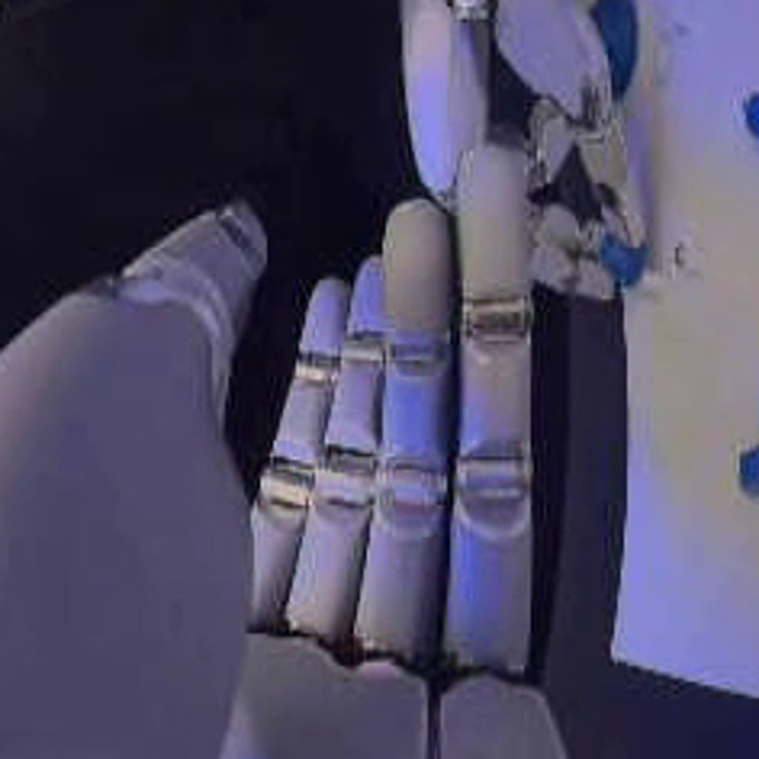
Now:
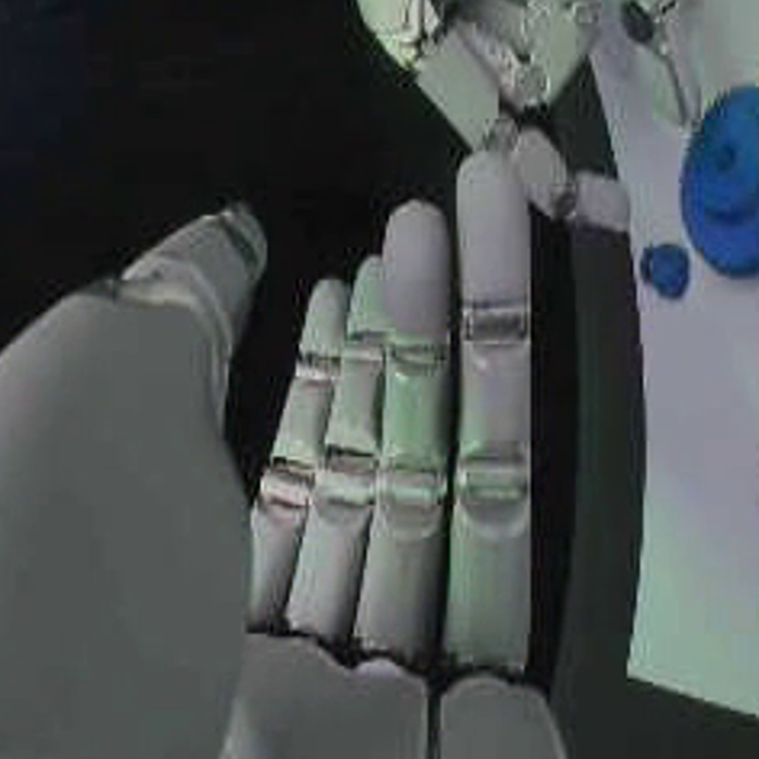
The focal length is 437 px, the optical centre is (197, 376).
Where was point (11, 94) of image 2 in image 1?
[18, 96]
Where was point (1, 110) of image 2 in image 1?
[9, 111]
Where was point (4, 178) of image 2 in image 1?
[12, 178]
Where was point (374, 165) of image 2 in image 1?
[377, 172]
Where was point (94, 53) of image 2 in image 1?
[102, 56]
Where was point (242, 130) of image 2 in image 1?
[248, 135]
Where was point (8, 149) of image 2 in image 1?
[15, 150]
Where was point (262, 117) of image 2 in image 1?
[267, 123]
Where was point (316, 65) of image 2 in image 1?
[321, 73]
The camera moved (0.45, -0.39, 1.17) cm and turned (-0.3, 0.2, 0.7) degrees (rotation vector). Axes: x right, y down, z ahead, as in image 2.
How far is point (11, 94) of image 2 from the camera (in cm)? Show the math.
Match in image 1: (18, 96)
Lens distortion: too large to triangulate
Depth ≈ 100.0 cm
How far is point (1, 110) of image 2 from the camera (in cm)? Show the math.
Match in image 1: (9, 111)
Lens distortion: too large to triangulate
Depth ≈ 99.4 cm
